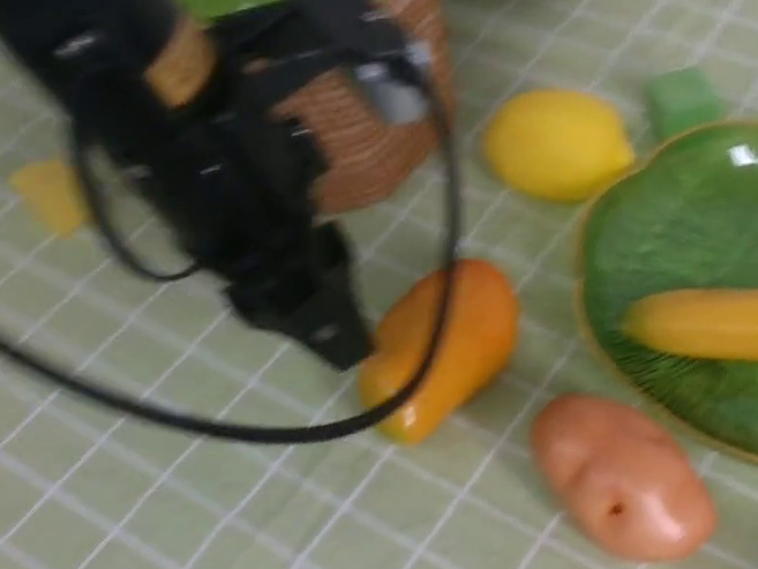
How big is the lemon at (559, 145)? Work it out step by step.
Physical span ≈ 8.8 cm
Edges: (482, 145), (630, 145)
Span in pixels = 630 − 482 = 148 px
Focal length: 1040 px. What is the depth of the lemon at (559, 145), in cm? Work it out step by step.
Distance from the camera = focal length × physical span ÷ span in pixels = 1040 × 8.8 ÷ 148 = 61.8 cm
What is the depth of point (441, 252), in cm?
63.6
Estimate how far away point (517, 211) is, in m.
0.66
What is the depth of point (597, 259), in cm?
58.3
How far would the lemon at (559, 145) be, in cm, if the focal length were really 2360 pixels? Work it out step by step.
Distance from the camera = focal length × physical span ÷ span in pixels = 2360 × 8.8 ÷ 148 = 140.3 cm
